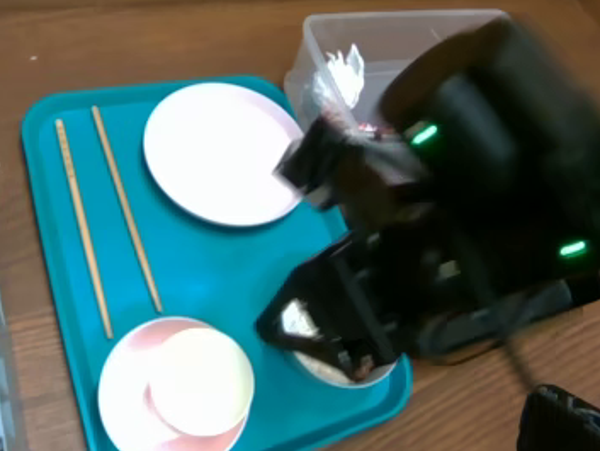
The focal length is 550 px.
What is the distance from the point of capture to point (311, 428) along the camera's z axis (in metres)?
0.500

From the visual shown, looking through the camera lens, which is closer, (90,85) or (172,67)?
(90,85)

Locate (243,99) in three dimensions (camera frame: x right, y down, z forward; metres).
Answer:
(-0.066, -0.146, 0.636)

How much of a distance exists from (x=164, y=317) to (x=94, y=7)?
1.334 ft

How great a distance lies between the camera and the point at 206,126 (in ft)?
2.014

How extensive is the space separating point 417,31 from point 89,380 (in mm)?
565

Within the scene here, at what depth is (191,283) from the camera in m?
0.525

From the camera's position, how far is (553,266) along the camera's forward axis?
0.838 ft

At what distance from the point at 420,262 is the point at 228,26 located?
53.4cm

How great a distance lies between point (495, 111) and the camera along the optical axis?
231 millimetres

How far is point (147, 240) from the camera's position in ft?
1.738

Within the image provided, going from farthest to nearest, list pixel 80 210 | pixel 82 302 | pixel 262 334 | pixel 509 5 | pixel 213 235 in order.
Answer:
pixel 509 5 → pixel 213 235 → pixel 80 210 → pixel 82 302 → pixel 262 334

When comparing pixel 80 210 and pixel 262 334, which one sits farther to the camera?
pixel 80 210

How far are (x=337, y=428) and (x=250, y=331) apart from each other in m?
0.116

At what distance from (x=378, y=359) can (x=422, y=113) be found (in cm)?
13.3

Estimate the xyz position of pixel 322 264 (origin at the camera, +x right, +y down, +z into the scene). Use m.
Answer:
(0.011, 0.021, 0.300)

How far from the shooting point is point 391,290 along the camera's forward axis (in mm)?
302

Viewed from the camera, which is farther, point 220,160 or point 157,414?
point 220,160

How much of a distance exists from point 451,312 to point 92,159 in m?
0.403

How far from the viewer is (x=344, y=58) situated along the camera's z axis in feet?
2.193

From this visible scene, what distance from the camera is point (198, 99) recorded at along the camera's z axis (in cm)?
61.7

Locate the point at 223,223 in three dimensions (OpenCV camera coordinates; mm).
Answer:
(-77, -2, 548)

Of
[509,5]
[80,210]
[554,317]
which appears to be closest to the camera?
[80,210]
